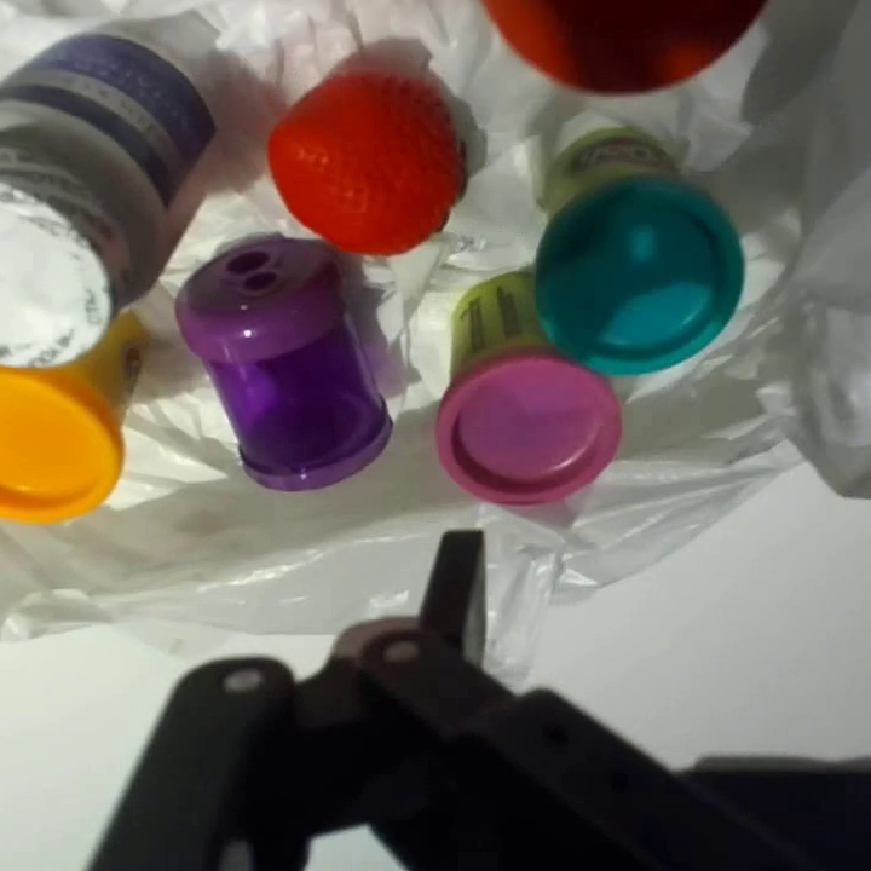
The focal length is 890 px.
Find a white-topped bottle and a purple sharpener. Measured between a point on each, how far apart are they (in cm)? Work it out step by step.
White-topped bottle: pixel (5, 266), depth ≈ 16.2 cm
Purple sharpener: pixel (289, 375), depth ≈ 23.8 cm
Gap across the image ≈ 3.2 cm
Depth gap = 23.8 - 16.2 = 7.6 cm
Distance = sqrt(gap across the image^2 + depth gap^2) = sqrt(3.2^2 + 7.6^2) = 8.2 cm
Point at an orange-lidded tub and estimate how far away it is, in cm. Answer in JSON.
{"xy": [17, 442], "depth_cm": 23.0}
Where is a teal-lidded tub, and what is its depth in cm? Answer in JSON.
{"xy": [640, 276], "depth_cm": 21.1}
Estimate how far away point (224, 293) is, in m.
0.23
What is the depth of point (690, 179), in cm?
24.4
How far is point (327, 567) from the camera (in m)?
0.27
